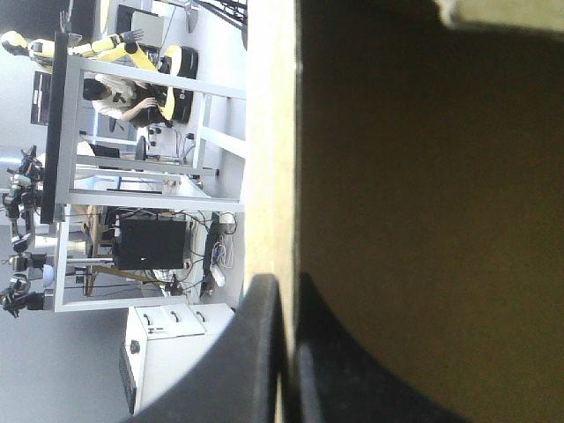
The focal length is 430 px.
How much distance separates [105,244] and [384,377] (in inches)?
149.16

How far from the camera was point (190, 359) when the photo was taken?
2.334 metres

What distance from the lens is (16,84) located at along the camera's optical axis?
4370 mm

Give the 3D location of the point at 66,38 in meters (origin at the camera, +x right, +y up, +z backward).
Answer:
(-0.879, 0.632, -1.829)

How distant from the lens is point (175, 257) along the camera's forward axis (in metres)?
3.242

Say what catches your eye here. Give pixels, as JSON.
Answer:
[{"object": "board", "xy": [422, 220]}]

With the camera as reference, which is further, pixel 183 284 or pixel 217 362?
pixel 183 284

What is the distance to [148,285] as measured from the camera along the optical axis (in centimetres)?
371.4

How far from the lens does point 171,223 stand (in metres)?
3.181

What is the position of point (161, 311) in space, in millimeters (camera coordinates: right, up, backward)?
(-682, -712, -2563)

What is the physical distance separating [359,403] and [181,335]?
2416 millimetres

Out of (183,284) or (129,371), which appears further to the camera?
(183,284)

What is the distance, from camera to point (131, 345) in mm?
2458

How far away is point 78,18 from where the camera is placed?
4.421m

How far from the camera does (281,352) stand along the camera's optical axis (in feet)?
0.300

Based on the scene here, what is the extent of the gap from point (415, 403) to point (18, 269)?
334.0 centimetres

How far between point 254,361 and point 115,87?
463.5cm
